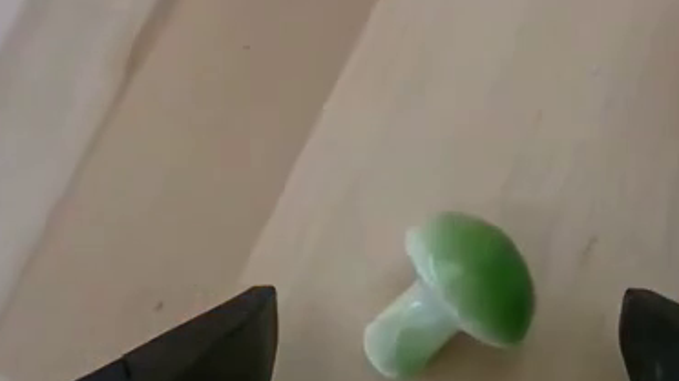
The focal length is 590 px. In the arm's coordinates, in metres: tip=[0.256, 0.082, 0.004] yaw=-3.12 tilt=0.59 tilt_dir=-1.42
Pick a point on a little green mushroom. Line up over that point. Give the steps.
Little green mushroom: at (455, 294)
Going straight down, the gripper lands at: (455, 313)
Gap right in the picture ≈ 0.000 m
Gap up in the picture ≈ 0.004 m
Picture right, in the arm's axes = (cos(yaw), sin(yaw)) = (cos(-3.12), sin(-3.12)) = (-1.000, -0.022)
Picture up, in the arm's axes = (-sin(yaw), cos(yaw)) = (0.022, -1.000)
Move = gap right × picture right + gap up × picture up = 0.000 × (-1.000, -0.022) + 0.004 × (0.022, -1.000) = (0.000, -0.004) m
Goal = tip + move = (0.256, 0.082) + (0.000, -0.004) = (0.256, 0.078) m
Length of the move = √(0.000² + (-0.004)²) = 0.004 m
Lined up before the move (within 0.02 m)? 0.004 < 0.02, so yes
